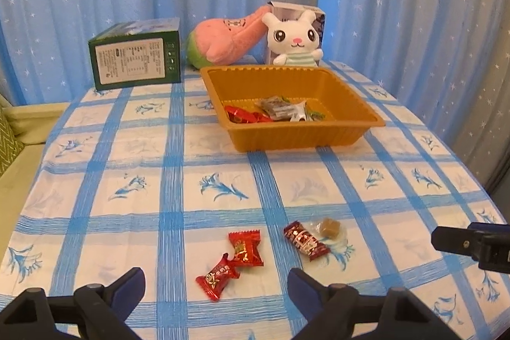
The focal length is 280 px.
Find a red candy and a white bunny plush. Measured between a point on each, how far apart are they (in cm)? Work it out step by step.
Red candy: pixel (213, 282), depth ≈ 24.7 cm
White bunny plush: pixel (291, 39), depth ≈ 51.5 cm
Gap across the image ≈ 46.5 cm
Depth gap = 51.5 − 24.7 = 26.8 cm
Distance = √(gap across the image² + depth gap²) = √(46.5² + 26.8²) = 53.7 cm
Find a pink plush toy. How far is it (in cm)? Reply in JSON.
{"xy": [217, 41], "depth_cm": 56.2}
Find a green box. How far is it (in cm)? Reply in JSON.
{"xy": [136, 53], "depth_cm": 51.5}
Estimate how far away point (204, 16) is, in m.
0.761
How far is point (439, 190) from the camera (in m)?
0.354
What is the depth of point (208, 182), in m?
0.355
